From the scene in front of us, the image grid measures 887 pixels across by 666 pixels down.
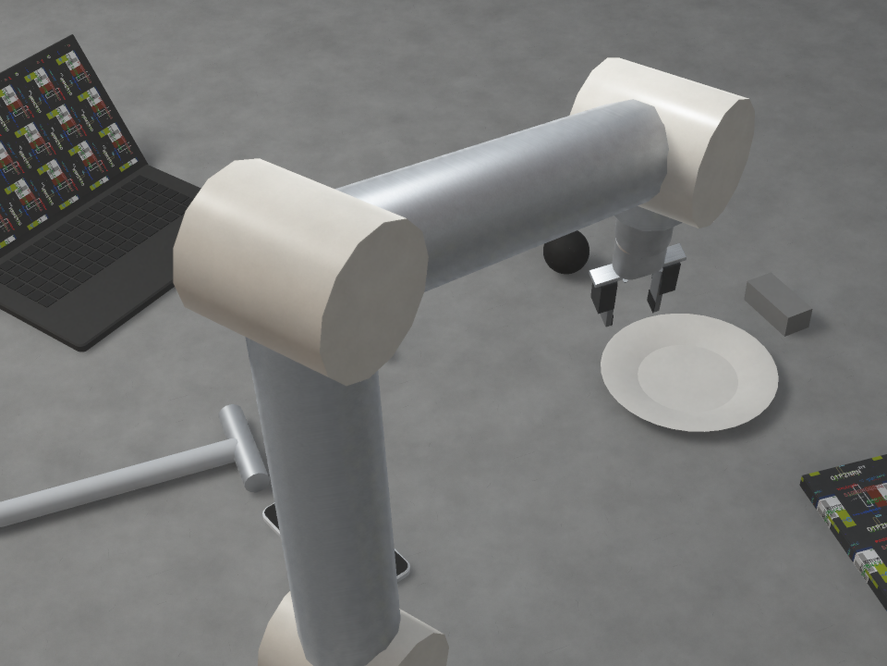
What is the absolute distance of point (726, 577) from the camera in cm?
130.9

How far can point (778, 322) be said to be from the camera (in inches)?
62.12

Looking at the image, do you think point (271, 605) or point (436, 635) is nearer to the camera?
point (436, 635)

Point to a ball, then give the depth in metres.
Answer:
[566, 252], 1.632 metres

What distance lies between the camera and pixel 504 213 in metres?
0.893

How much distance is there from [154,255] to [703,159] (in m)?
0.882

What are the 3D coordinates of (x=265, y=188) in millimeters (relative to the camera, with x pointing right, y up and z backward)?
(-105, 85, -802)

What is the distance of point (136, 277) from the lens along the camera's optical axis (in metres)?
1.660

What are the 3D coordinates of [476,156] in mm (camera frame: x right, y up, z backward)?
(22, 117, -906)

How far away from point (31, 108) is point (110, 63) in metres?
0.369

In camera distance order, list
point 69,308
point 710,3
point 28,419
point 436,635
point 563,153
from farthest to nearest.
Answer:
point 710,3, point 69,308, point 28,419, point 436,635, point 563,153

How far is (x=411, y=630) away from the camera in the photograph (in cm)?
106.1

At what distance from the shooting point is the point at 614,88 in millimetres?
1046

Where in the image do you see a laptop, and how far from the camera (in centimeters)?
(78, 203), 177.5 centimeters

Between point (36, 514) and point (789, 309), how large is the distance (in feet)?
2.821

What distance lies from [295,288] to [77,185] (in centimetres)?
109.7

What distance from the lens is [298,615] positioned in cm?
102.0

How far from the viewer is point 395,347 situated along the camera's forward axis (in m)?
0.841

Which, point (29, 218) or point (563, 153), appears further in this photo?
point (29, 218)
